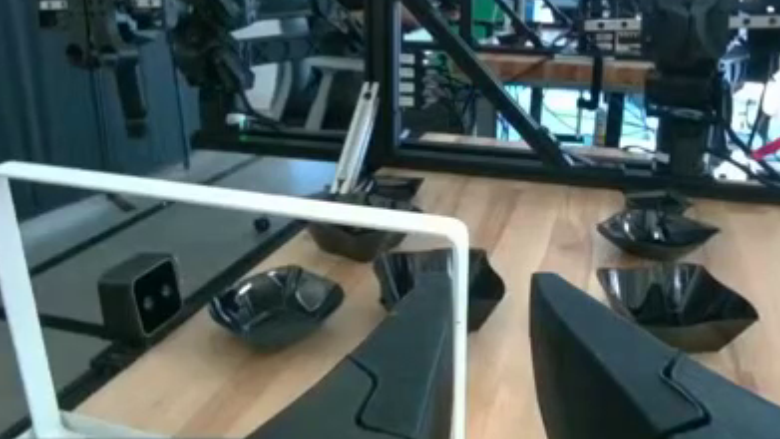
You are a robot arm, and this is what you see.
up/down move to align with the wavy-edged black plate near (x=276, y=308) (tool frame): Down: 166 mm.
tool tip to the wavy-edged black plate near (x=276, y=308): 350 mm.
